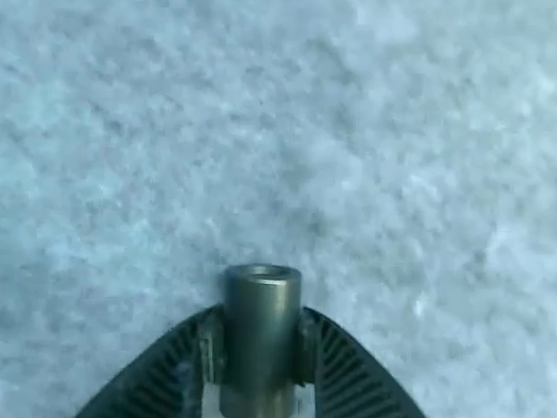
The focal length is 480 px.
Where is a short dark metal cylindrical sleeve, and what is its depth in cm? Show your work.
Location: (261, 292)
Endpoints: (224, 344), (293, 346)
Apparent size = √((293 - 224)² + (346 - 344)²) = 69 px
Actual size ≈ 1.6 cm
Distance = focal length × actual size / apparent size = 480 × 1.6 / 69 = 11.1 cm
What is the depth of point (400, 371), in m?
0.13
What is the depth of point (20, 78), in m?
0.12
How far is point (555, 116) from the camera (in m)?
0.12
